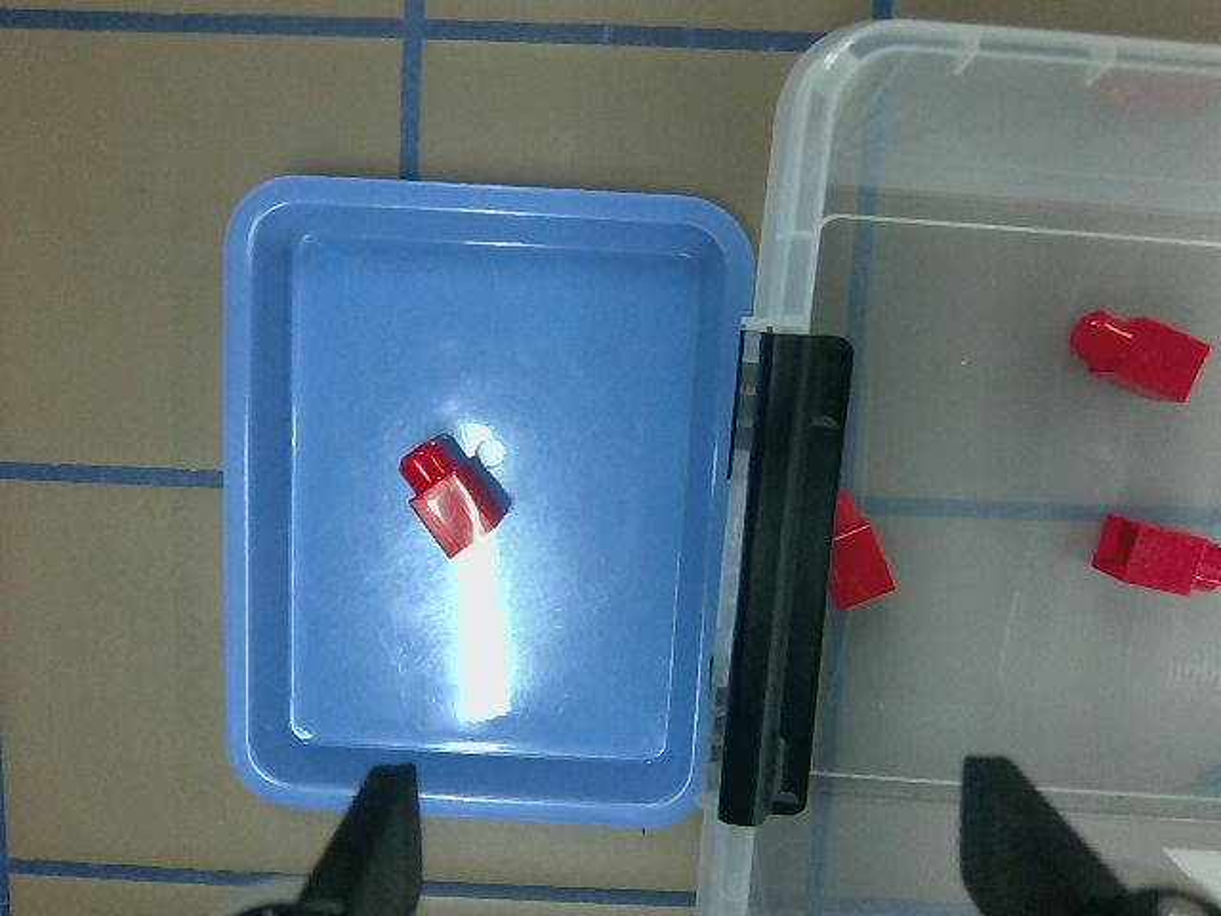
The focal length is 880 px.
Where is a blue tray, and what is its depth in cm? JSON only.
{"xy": [554, 329], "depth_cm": 46.9}
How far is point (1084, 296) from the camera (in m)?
0.462
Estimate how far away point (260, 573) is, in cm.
46.9
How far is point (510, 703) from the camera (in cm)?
49.8
